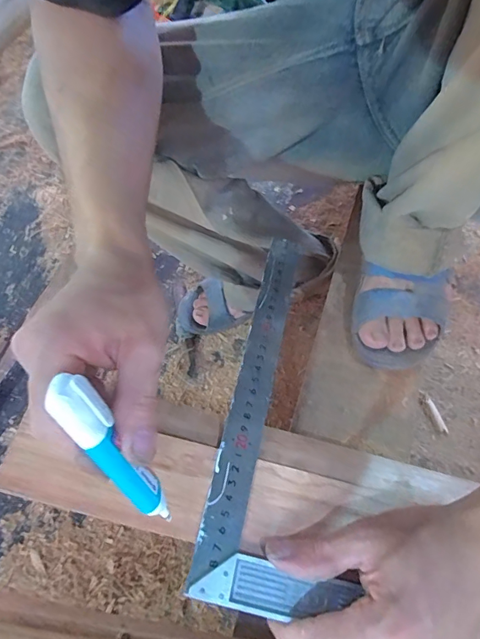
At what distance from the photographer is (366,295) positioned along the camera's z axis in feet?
1.50

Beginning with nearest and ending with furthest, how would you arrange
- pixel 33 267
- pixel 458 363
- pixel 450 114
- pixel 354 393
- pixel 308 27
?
pixel 450 114, pixel 308 27, pixel 354 393, pixel 458 363, pixel 33 267

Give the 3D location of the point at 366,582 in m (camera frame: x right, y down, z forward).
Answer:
(0.077, 0.159, 0.252)

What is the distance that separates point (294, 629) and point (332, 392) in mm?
230

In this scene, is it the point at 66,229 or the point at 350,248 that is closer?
the point at 350,248

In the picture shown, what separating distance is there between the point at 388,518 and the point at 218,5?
1163mm

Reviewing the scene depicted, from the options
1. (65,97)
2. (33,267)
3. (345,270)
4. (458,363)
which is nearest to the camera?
(65,97)

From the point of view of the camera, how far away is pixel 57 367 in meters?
0.21

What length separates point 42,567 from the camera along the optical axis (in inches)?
20.40

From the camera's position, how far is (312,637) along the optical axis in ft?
0.78

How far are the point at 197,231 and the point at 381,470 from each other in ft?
1.10

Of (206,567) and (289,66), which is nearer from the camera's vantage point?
(206,567)

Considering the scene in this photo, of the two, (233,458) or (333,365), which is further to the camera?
(333,365)

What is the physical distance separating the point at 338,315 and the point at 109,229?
30.4 cm

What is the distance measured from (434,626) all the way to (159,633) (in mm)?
178

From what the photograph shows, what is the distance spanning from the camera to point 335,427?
1.378ft

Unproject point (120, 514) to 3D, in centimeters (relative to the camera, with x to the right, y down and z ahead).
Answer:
(-7.9, 12.8, 27.5)

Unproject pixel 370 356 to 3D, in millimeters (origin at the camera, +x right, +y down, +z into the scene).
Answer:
(137, 39, 438)

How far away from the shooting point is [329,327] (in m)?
0.48

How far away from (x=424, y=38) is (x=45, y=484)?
394 millimetres

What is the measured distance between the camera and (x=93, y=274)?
24.9 cm

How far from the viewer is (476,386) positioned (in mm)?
619

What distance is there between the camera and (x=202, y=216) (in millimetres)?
472
